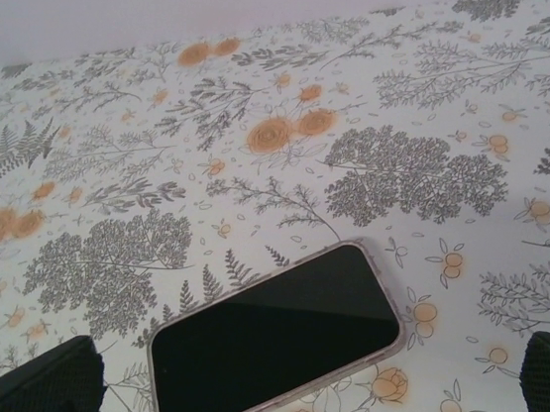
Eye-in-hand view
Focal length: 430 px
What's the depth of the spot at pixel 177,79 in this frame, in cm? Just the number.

46.4

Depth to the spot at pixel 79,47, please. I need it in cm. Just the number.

56.9

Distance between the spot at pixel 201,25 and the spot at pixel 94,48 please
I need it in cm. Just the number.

16.7

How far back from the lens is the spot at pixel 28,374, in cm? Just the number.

7.7

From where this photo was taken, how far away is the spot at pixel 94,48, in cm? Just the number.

56.4

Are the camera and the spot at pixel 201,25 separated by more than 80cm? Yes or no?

no

